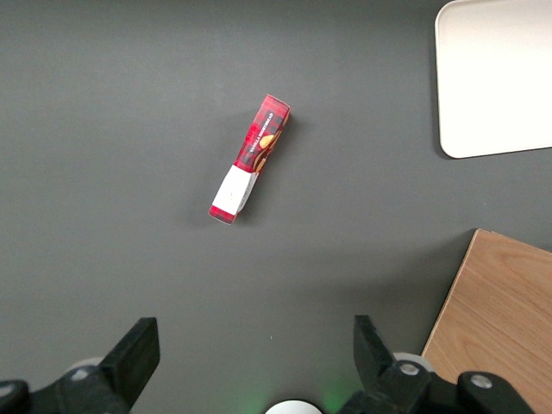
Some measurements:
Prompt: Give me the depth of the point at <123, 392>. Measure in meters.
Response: It's roughly 0.118 m from the lens.

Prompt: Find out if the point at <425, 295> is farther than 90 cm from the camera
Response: Nope

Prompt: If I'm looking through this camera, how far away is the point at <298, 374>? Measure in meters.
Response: The camera is 0.695 m from the point at <298, 374>.

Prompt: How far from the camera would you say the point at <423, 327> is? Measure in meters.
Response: 0.671 m, roughly.

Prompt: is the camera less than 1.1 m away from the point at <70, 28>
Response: Yep

